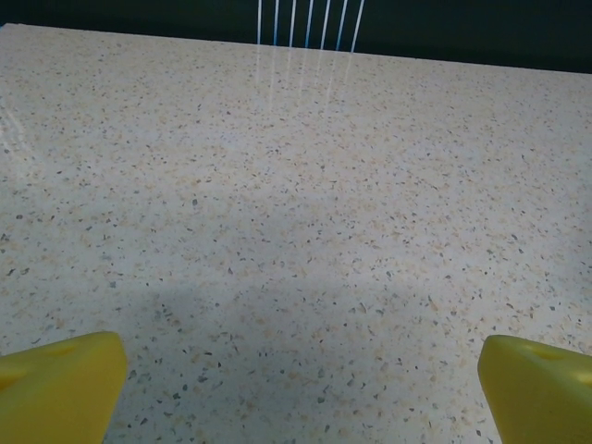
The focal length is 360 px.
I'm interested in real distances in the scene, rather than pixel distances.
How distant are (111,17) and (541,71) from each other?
502 millimetres

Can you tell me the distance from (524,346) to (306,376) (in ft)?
0.346

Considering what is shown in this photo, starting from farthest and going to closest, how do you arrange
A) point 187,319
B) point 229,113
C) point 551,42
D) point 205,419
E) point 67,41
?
point 551,42
point 67,41
point 229,113
point 187,319
point 205,419

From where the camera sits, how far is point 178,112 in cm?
29.4

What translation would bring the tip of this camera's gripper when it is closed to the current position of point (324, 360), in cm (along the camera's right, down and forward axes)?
(1.2, 3.1, 7.7)

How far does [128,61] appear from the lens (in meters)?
0.342

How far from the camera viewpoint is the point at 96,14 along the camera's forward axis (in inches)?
15.32

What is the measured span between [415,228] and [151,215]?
0.167 metres

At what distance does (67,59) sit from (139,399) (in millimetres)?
326

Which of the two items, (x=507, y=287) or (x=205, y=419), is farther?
(x=507, y=287)

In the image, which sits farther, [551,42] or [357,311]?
[551,42]

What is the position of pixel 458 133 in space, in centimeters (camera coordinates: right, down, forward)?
(14.3, -7.8, 31.6)

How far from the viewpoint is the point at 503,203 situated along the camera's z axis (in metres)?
0.260

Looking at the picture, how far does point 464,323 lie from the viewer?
0.191 m

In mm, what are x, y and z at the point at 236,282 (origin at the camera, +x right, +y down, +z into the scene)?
(-32, 33, 193)

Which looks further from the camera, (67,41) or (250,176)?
(67,41)

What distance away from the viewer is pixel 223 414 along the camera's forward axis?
0.150 m

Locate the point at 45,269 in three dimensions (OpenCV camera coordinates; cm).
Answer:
(-13.1, 2.5, 18.6)

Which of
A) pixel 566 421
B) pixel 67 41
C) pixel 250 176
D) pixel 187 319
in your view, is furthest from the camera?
pixel 67 41

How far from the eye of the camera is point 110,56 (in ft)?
1.129

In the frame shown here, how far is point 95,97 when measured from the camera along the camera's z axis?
0.972ft

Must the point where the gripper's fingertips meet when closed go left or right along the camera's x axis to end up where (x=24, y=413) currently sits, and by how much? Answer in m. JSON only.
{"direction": "left", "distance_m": 0.048}

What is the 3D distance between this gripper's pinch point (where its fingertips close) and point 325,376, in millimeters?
82

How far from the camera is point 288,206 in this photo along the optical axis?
235mm

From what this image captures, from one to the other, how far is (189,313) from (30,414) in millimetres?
116

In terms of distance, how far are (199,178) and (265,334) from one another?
119 mm

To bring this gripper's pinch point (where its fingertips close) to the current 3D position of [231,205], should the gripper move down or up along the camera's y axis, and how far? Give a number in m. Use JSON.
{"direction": "up", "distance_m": 0.044}
